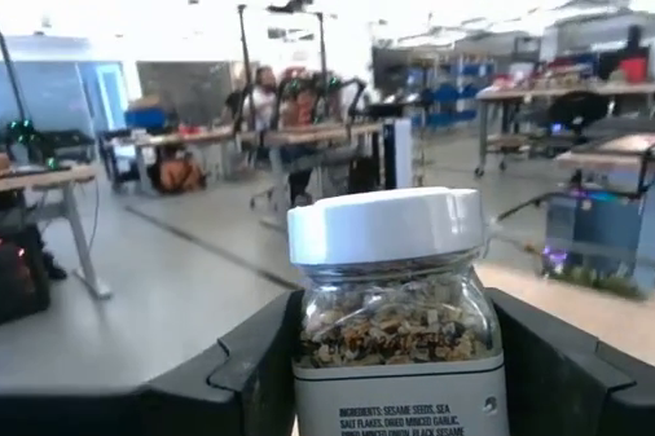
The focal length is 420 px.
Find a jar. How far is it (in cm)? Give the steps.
Position in the image: (398, 361)
Endpoints: (299, 337), (498, 323)
Size in the image = sqrt((498 - 299)**2 + (337 - 323)**2) = 199 px
Real size ~ 4.1 cm
Depth = focal length * real size / size in the image = 420 * 4.1 / 199 = 8.7 cm
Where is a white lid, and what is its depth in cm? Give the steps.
Position in the image: (418, 221)
Endpoints: (289, 236), (482, 215)
Size in the image = sqrt((482 - 289)**2 + (236 - 215)**2) = 194 px
Real size ~ 4.1 cm
Depth = focal length * real size / size in the image = 420 * 4.1 / 194 = 8.9 cm
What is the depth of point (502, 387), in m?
0.082
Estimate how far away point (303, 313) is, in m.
0.091
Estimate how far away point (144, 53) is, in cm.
453.1
